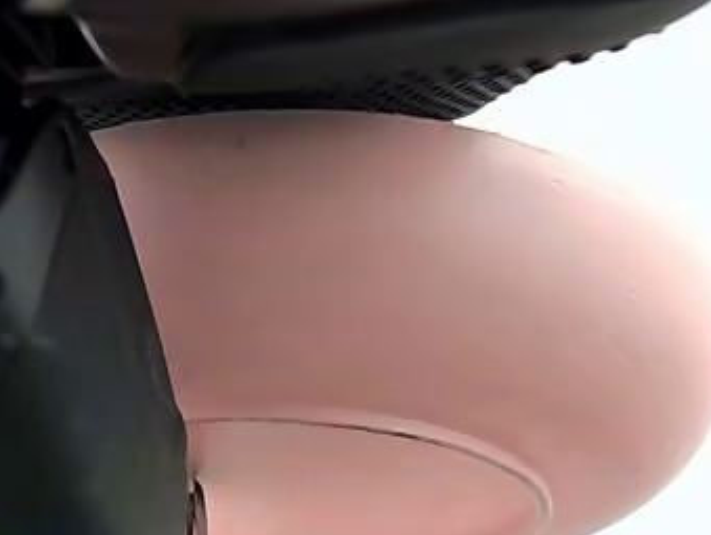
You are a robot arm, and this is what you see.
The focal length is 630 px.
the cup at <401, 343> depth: 9.5 cm.
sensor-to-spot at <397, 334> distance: 9.5 cm.
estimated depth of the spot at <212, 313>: 9.0 cm.
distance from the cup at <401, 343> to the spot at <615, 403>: 4.1 cm.
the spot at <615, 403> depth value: 11.3 cm.
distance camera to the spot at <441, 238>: 9.4 cm.
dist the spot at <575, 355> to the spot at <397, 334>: 3.1 cm.
